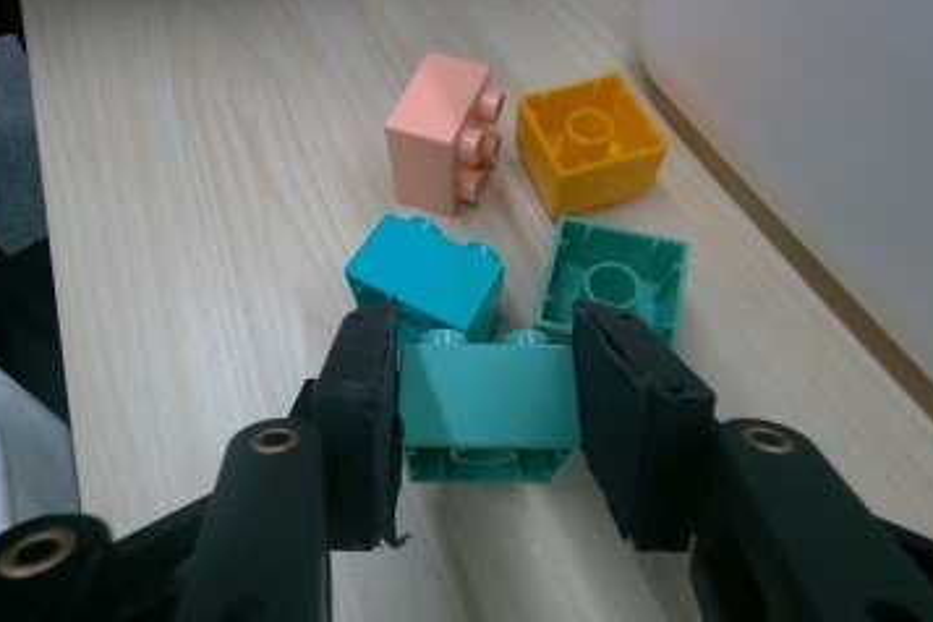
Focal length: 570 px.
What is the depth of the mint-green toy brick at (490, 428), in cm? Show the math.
Physical span ≈ 2.4 cm
Edge pixels: (490, 346), (490, 482)
Span in the image = 482 - 346 = 136 px
Depth = focal length × physical span / span in the image = 570 × 2.4 / 136 = 10.1 cm
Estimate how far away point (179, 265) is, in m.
0.170
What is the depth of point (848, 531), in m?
0.054
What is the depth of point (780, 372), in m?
0.144
